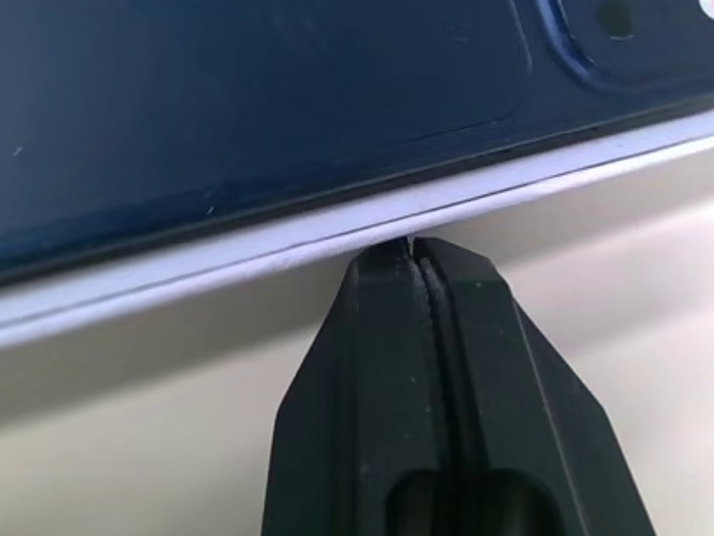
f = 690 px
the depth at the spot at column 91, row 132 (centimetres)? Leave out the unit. 7.6
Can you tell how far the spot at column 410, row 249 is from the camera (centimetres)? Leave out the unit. 9.3
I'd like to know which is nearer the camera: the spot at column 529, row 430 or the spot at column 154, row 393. spot at column 529, row 430
